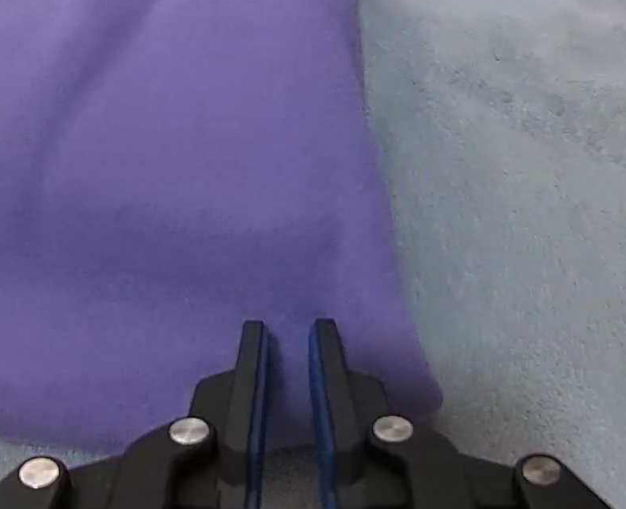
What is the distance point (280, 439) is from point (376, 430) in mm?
40

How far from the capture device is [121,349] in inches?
4.77

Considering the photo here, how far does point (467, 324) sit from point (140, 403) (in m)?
0.090

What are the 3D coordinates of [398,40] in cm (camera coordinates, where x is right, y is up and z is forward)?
(3.5, 8.5, 18.1)

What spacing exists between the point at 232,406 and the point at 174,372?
0.117ft

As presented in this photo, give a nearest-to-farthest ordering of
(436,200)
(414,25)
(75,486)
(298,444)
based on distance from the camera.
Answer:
(75,486) < (298,444) < (436,200) < (414,25)

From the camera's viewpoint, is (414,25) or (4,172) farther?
(414,25)

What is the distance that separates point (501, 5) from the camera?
194 millimetres

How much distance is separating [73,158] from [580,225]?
16.4cm

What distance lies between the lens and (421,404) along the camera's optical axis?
0.389ft

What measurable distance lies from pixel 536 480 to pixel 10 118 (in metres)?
0.177

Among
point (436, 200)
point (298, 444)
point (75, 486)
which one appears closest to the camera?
point (75, 486)

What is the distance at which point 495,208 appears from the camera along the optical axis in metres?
0.148

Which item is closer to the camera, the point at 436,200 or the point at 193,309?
the point at 193,309

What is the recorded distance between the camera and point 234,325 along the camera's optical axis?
124mm

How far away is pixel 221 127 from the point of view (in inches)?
5.63

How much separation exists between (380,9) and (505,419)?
0.544 feet

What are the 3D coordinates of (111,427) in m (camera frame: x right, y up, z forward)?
(-0.051, -0.046, 0.113)

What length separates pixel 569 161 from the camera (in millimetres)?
156

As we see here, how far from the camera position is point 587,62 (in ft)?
0.585

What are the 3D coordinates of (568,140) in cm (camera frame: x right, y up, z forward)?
(9.5, 4.0, 15.9)

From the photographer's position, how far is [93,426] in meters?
0.113

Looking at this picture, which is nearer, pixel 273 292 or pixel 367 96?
pixel 273 292
